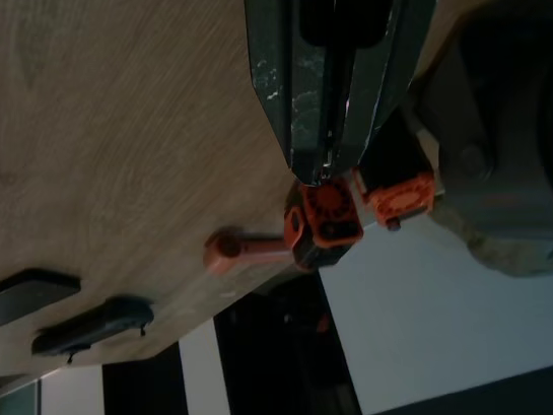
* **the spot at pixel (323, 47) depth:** 67 mm.
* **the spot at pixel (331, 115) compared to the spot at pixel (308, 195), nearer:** The spot at pixel (331, 115).
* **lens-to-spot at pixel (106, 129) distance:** 317 mm.
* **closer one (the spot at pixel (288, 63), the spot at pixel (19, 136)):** The spot at pixel (288, 63).
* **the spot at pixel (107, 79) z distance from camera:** 275 mm.
